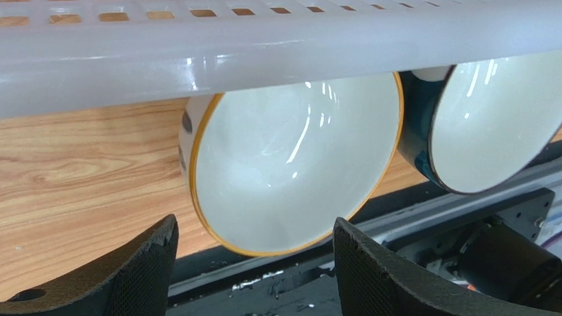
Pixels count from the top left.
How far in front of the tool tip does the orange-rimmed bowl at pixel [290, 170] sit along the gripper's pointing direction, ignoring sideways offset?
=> 0.053 m
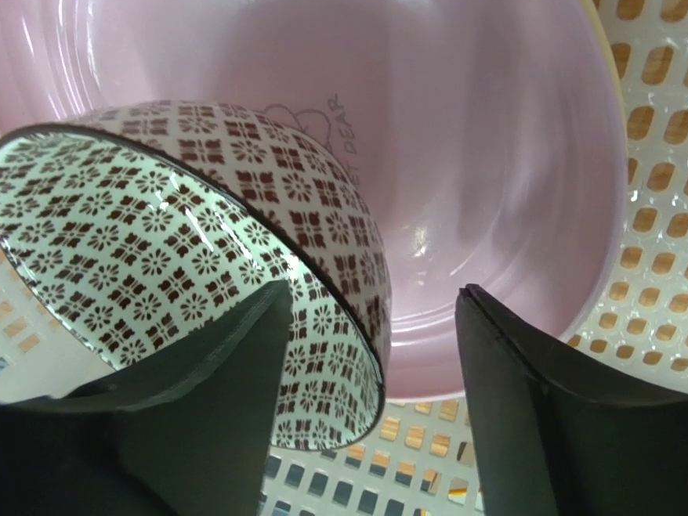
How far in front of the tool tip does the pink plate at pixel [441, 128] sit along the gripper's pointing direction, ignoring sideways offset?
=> 0.039 m
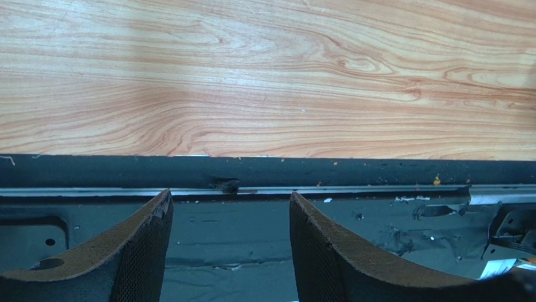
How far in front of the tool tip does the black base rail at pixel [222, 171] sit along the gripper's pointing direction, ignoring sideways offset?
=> 0.086 m
